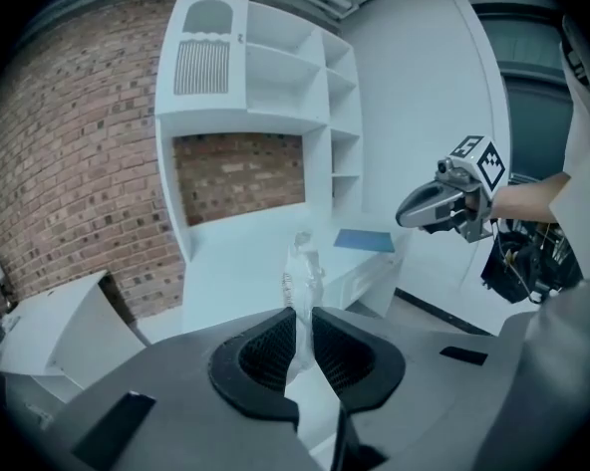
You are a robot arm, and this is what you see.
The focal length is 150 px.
Q1. Looking at this photo, would you say the spot at (187, 206) is nearer to the camera than the spot at (408, 142)? (Y/N)
A1. Y.

Q2. For this image, is the camera closer to the spot at (346, 119) or not, when compared with the spot at (269, 308)? (Y/N)
A2. N.

Q3. How far does the camera sit from the spot at (314, 147)? A rough figure will do.
A3. 760 mm.

Q4. Given the spot at (252, 191) and the spot at (403, 313), return the one farther from the camera.
A4. The spot at (403, 313).

